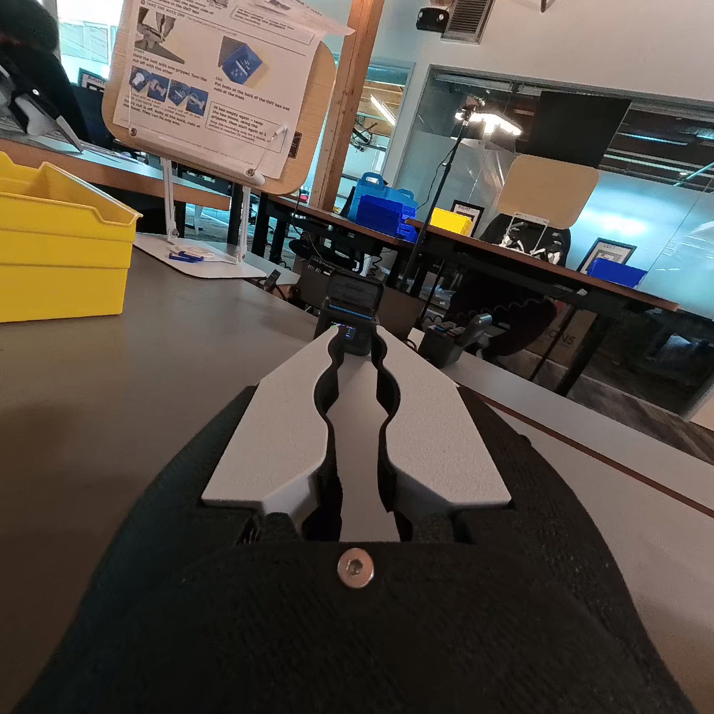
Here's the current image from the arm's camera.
If I'm looking through this camera, how far away is the spot at pixel (326,386)?
[A] 0.101 metres
[B] 0.054 metres
[C] 0.029 metres
[D] 0.189 metres
=> A
Which is the more faraway one, the spot at pixel (399,457) or the spot at pixel (132,443)?
[A] the spot at pixel (132,443)
[B] the spot at pixel (399,457)
=> A
Give me the depth of the spot at pixel (615,346).
[A] 2.216 metres
[B] 3.256 metres
=> B
